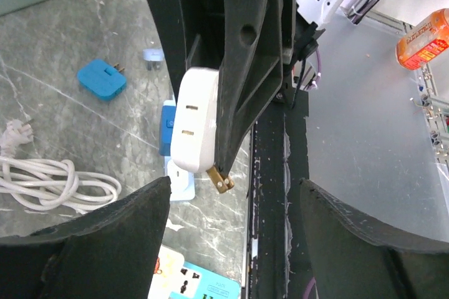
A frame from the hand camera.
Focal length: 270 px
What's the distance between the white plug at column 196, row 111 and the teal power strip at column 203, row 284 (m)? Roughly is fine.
Approximately 0.32 m
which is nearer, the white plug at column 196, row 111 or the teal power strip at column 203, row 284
The white plug
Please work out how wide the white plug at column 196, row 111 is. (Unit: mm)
Approximately 20 mm
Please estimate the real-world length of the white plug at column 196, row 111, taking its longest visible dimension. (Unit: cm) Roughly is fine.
Approximately 5 cm
